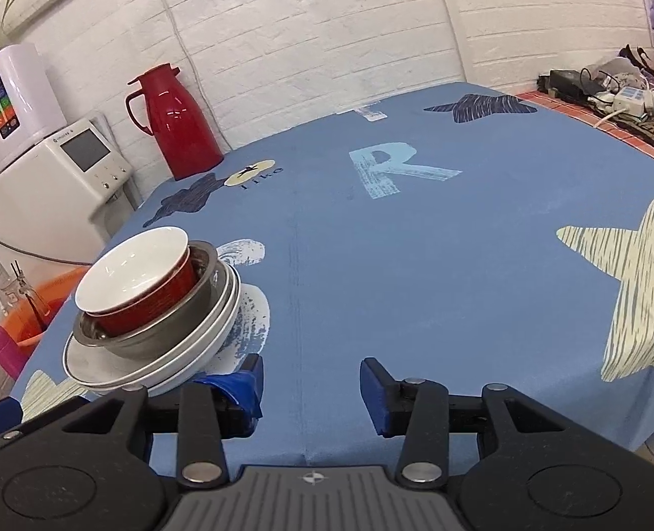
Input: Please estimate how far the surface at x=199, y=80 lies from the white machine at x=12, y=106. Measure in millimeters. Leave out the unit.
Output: 506
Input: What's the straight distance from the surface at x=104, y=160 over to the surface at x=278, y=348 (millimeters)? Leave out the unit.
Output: 840
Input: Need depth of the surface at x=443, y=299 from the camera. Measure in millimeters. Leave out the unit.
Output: 272
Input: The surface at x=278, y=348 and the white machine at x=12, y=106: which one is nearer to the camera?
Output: surface at x=278, y=348
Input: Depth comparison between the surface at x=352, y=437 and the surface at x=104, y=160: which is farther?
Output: surface at x=104, y=160
